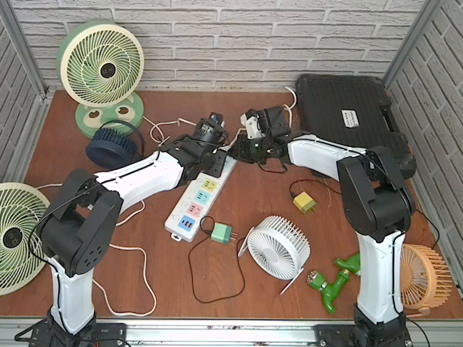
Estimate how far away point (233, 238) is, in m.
0.888
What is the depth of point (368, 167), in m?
0.615
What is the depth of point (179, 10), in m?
1.029
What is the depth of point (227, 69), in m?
1.197
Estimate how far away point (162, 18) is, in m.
1.051
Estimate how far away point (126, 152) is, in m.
0.946
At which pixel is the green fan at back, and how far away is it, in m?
(101, 62), 0.930 m
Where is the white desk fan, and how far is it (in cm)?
(278, 247), 76.7 cm
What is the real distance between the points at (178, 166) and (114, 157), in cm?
34.5
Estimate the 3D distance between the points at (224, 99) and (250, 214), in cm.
42.6
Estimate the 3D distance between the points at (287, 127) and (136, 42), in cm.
46.3
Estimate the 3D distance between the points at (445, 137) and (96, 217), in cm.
93.9
